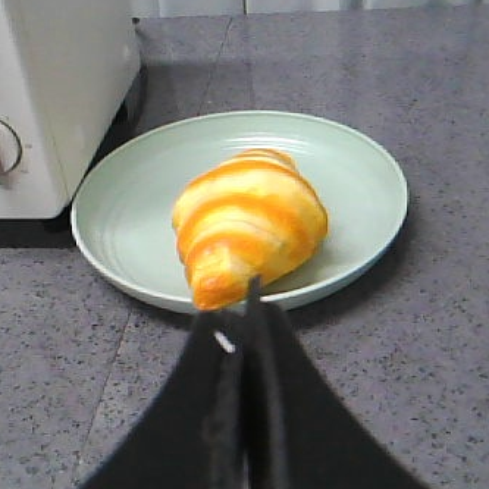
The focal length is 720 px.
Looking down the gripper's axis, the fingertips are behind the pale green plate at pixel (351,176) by 32.7 cm.
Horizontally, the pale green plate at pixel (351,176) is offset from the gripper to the right.
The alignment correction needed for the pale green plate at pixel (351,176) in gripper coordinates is 7.3 cm right and 9.5 cm down.
